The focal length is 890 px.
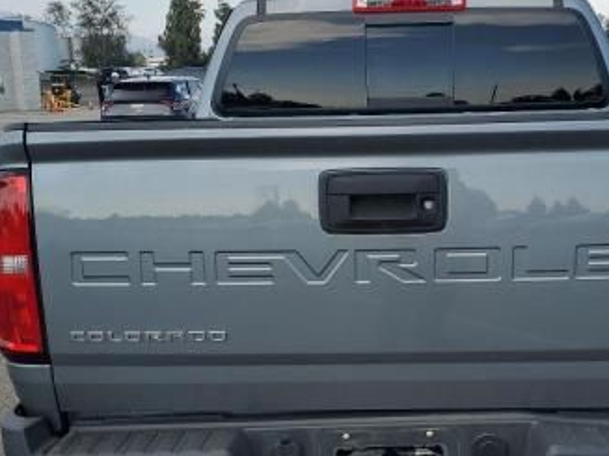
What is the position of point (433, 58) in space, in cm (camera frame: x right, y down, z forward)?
(54, -71, 378)

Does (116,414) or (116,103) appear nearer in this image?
(116,414)

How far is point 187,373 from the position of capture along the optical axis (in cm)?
254

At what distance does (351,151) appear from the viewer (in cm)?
240

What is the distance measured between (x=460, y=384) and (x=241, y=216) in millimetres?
774

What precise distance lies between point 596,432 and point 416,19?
6.76 feet

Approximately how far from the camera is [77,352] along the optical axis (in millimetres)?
2544

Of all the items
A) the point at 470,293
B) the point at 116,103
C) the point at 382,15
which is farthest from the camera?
the point at 116,103

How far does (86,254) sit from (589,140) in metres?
1.38

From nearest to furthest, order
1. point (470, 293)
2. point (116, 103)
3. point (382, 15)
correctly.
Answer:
point (470, 293) → point (382, 15) → point (116, 103)

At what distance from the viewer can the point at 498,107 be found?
370 centimetres

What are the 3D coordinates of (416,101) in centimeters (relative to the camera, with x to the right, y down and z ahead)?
(47, -53, 376)

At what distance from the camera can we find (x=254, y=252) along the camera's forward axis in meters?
2.43

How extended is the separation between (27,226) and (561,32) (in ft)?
8.15

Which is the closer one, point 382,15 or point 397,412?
point 397,412

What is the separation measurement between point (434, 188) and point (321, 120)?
36 cm

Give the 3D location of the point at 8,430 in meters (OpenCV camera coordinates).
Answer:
(-0.83, 0.57, 2.52)

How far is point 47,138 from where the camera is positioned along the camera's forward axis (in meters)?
2.48

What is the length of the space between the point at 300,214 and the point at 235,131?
28 cm

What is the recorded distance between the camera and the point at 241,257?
95.6 inches

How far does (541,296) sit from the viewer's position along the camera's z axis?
92.6 inches

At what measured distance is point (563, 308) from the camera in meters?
2.35

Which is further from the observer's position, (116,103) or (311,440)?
(116,103)
